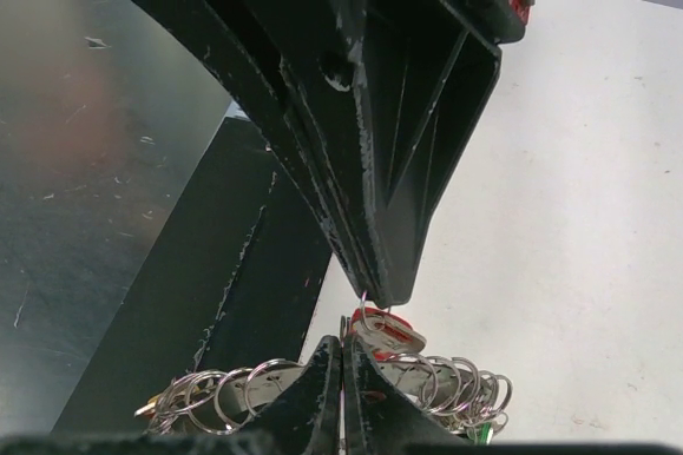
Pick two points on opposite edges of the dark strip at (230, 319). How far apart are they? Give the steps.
Physical size ≈ 13.1 cm
Edge pixels: (141, 271), (297, 356)
Size in pixels = √((297 - 141)² + (356 - 271)²) = 178 px
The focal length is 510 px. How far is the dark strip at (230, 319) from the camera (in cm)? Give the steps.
Distance = focal length · physical size / size in pixels = 510 · 13.1 / 178 = 37.5 cm
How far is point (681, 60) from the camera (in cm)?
55.9
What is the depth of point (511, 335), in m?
0.364
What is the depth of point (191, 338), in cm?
34.4
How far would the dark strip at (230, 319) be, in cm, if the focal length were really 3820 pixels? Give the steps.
Distance = focal length · physical size / size in pixels = 3820 · 13.1 / 178 = 281.1 cm
